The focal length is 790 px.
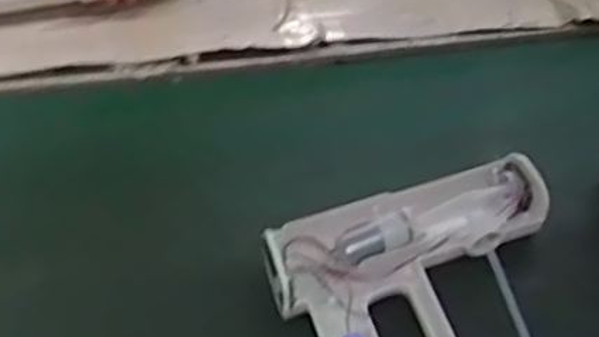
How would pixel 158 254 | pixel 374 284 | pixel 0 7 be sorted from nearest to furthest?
pixel 374 284 < pixel 158 254 < pixel 0 7

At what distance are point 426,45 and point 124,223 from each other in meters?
0.325

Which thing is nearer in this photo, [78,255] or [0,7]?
[78,255]

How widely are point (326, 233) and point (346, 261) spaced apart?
2.8cm

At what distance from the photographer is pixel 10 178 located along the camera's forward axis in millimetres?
714

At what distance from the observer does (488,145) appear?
0.805 m

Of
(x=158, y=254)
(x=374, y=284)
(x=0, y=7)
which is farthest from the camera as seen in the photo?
(x=0, y=7)

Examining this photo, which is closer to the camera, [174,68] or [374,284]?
[374,284]

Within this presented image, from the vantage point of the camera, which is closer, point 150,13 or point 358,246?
point 358,246

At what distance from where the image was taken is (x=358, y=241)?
56.9cm

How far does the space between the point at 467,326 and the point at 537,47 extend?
0.323 m

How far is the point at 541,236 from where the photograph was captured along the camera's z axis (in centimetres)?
62.7

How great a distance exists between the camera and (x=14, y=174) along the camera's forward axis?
71.3 cm

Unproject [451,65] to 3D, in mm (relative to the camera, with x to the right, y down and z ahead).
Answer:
(148, -99, 768)

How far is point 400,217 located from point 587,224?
16.4 cm

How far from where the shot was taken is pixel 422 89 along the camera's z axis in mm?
775

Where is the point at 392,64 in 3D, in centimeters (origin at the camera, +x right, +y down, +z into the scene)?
(8.9, -9.9, 75.7)

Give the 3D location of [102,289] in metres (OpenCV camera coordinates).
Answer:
(-0.180, 0.112, 0.733)

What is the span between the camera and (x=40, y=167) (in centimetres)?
71.2

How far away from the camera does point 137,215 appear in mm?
715

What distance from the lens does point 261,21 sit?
79.2cm

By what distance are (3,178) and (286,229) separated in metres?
0.285

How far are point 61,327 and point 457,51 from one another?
0.451m
